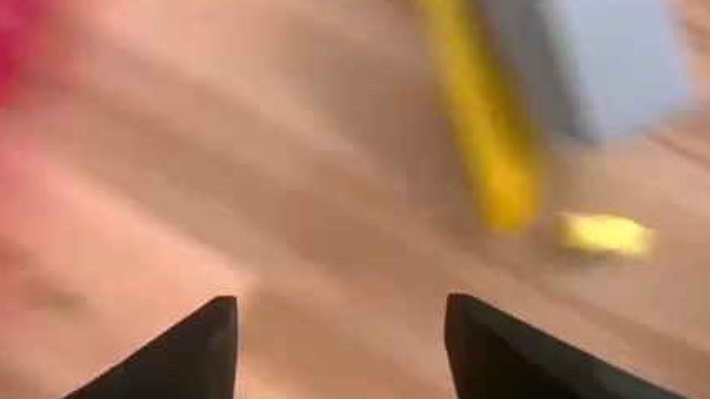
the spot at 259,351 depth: 0.192 m
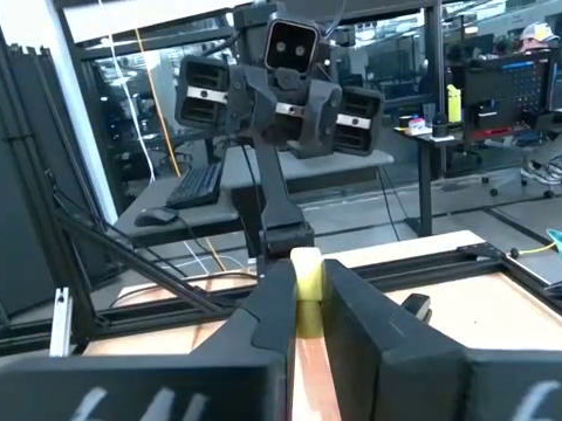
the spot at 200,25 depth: 3.423 m
